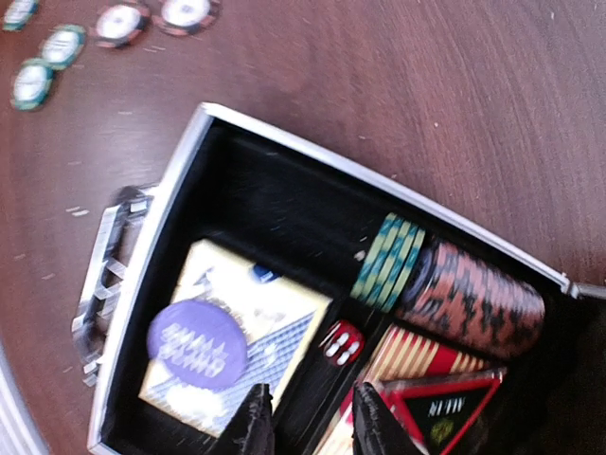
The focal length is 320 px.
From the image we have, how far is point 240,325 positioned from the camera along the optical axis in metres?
0.134

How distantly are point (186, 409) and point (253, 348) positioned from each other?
0.053 metres

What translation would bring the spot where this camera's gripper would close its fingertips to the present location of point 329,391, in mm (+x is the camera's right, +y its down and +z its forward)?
(9, 27, 52)

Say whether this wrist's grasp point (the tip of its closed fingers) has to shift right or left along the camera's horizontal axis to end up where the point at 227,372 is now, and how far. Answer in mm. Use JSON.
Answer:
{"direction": "left", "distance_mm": 38}

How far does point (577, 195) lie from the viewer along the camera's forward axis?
0.164m

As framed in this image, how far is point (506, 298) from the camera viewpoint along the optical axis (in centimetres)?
12.0

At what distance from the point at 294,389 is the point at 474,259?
0.104 m

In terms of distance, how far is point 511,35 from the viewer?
163 mm

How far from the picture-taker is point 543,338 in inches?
4.84

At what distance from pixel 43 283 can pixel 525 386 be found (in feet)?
0.956

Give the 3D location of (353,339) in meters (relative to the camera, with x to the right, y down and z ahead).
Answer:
(0.021, 0.053, 0.143)

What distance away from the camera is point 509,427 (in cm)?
12.1

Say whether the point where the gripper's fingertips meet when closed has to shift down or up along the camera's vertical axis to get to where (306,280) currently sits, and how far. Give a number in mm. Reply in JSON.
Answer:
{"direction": "up", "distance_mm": 30}

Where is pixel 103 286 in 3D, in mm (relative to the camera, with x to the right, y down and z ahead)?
(-117, 35, 156)

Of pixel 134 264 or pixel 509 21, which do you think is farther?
pixel 509 21

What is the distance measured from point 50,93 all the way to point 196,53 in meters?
0.114

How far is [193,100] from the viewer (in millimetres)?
162

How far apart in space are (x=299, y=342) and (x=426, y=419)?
7.3cm

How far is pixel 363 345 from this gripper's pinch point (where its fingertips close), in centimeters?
5.7

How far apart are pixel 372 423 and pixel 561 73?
24.9 centimetres

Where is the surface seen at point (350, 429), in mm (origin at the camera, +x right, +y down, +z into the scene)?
(21, 101, 136)

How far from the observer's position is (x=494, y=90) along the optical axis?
16.3cm

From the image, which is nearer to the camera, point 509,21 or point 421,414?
point 421,414

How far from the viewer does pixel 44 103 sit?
16.1 centimetres

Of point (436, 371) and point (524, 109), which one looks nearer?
point (436, 371)
